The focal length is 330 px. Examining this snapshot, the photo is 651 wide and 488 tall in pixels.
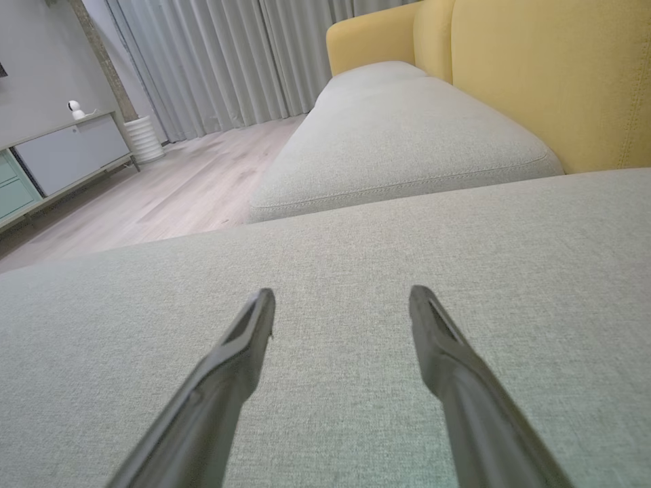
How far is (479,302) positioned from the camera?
21.1cm

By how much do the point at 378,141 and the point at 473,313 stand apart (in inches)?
20.15

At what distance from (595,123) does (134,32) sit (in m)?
4.056

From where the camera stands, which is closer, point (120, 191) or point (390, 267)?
point (390, 267)

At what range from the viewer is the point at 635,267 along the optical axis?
209 mm

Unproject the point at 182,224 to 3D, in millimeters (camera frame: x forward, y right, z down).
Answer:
(1585, -662, -90)

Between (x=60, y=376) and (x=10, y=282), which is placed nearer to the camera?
(x=60, y=376)

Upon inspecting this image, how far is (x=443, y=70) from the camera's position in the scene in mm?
1475

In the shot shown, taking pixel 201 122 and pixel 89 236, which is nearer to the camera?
pixel 89 236

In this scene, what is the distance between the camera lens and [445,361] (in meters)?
0.079

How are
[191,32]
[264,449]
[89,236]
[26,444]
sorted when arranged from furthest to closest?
[191,32], [89,236], [26,444], [264,449]

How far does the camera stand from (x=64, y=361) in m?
0.256

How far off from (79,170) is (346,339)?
273.4 centimetres

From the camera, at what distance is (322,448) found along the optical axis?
0.509 feet

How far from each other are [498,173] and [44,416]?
595 millimetres

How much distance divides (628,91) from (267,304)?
567 millimetres

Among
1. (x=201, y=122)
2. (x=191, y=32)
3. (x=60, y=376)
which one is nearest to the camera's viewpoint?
(x=60, y=376)

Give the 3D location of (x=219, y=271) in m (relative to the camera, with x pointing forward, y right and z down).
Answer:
(0.320, -0.100, 0.027)

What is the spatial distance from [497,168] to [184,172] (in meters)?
2.340

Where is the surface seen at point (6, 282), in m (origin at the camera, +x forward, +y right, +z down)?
(0.467, -0.447, 0.053)

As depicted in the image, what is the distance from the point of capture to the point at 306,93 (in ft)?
11.228

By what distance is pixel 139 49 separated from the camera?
341.3cm

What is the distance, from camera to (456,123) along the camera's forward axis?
2.165 ft
